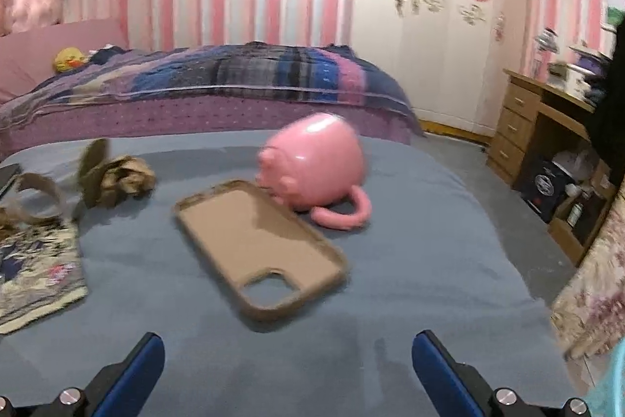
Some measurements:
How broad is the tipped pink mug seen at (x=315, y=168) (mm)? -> About 93 mm
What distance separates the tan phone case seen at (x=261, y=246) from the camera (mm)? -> About 218 mm
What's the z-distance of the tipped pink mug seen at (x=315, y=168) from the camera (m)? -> About 0.227 m
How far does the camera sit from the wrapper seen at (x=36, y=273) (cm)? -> About 17.4 cm
